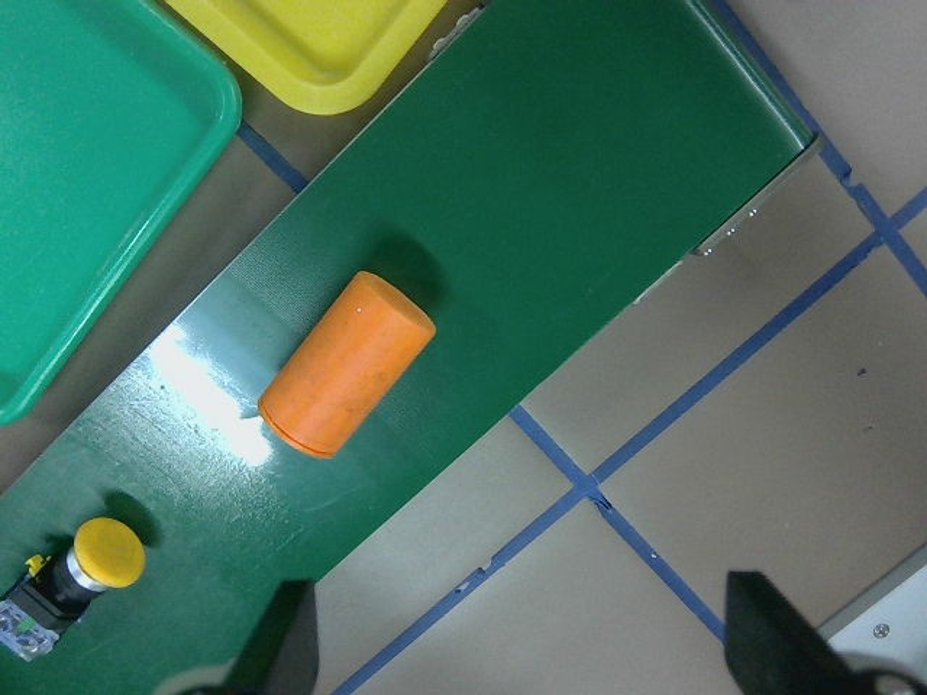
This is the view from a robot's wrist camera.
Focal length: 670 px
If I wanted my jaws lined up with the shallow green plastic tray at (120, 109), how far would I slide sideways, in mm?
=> Left by 203 mm.
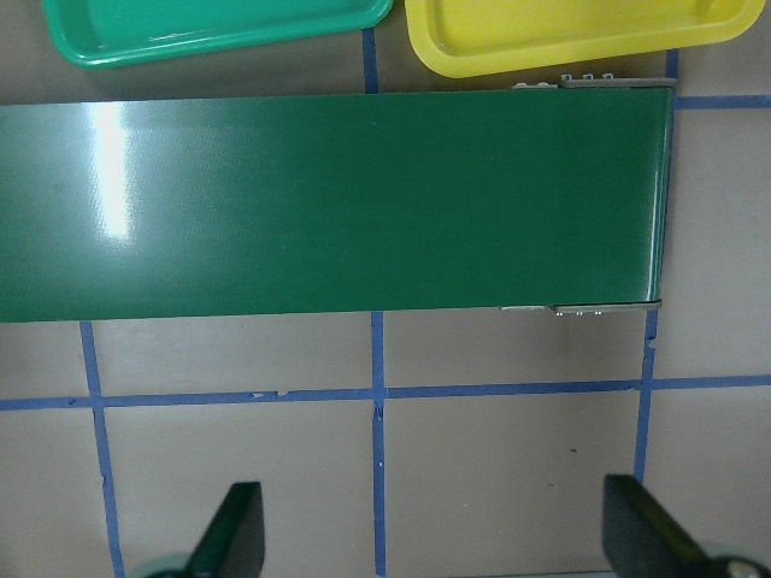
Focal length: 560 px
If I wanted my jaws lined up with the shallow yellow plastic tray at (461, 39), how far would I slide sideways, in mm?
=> Right by 44 mm.
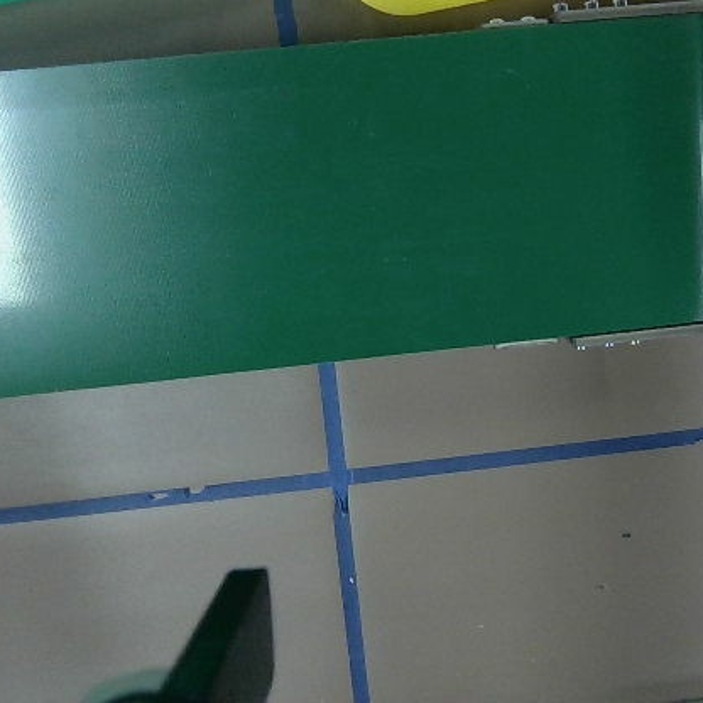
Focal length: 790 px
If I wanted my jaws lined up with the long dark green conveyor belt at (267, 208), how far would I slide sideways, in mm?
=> Left by 96 mm.
